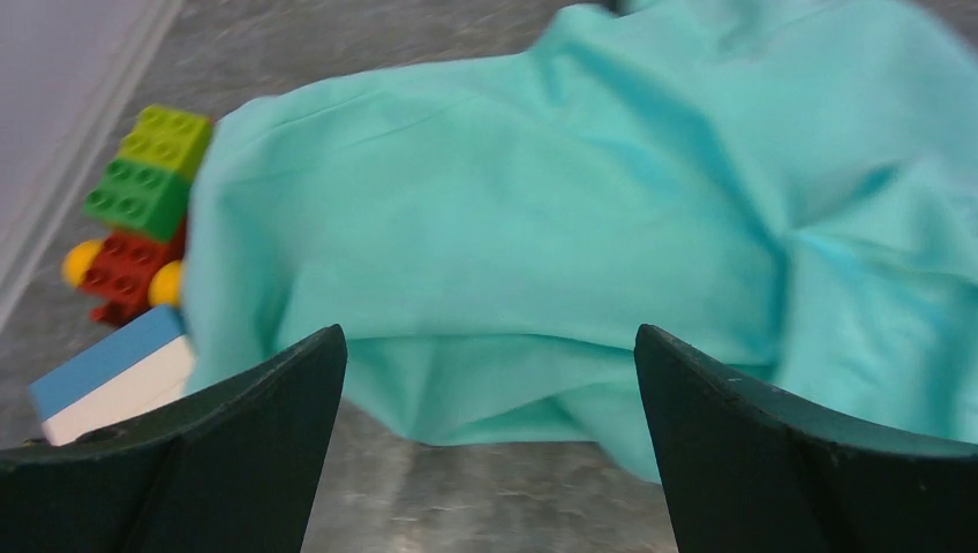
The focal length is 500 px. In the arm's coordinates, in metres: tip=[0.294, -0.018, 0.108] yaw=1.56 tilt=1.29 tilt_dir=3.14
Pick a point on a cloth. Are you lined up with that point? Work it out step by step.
Cloth: at (694, 172)
Where the gripper would land if it went straight down: (494, 389)
Gap right in the picture ≈ 0.107 m
Gap up in the picture ≈ 0.115 m
Picture right, in the arm's axes = (cos(yaw), sin(yaw)) = (cos(1.56), sin(1.56)) = (0.011, 1.000)
Picture up, in the arm's axes = (-sin(yaw), cos(yaw)) = (-1.000, 0.011)
Move = gap right × picture right + gap up × picture up = 0.107 × (0.011, 1.000) + 0.115 × (-1.000, 0.011) = (-0.114, 0.108) m
Goal = tip + move = (0.294, -0.018) + (-0.114, 0.108) = (0.180, 0.090) m
Length of the move = √((-0.114)² + 0.108²) = 0.157 m
Lined up (within 0.02 m)? 0.157 ≥ 0.02, so no
